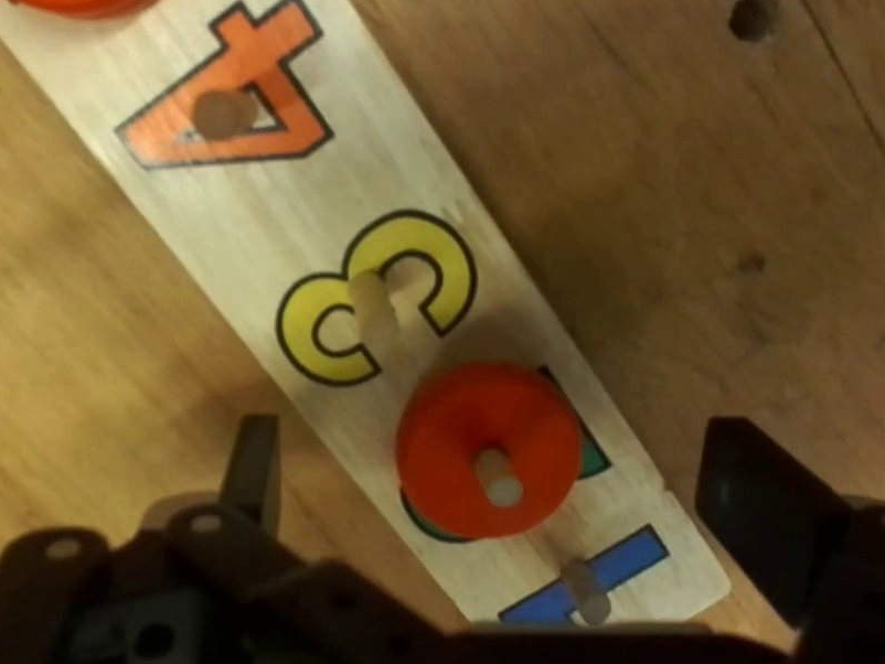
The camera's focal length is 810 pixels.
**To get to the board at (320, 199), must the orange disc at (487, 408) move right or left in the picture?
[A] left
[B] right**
A

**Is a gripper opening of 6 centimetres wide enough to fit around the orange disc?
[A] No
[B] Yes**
B

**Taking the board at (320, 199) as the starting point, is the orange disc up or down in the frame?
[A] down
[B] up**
A

